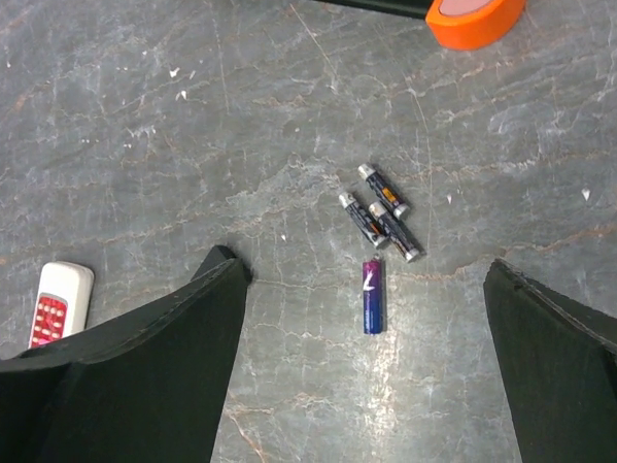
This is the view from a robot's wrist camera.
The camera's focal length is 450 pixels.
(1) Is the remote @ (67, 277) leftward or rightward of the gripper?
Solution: left
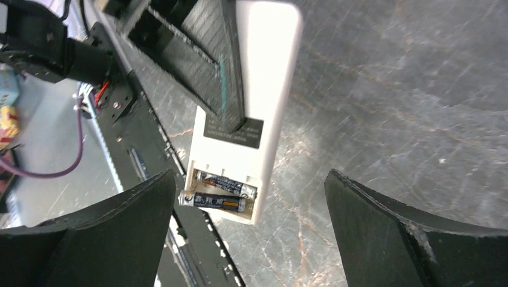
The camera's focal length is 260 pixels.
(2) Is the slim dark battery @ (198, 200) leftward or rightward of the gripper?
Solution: left
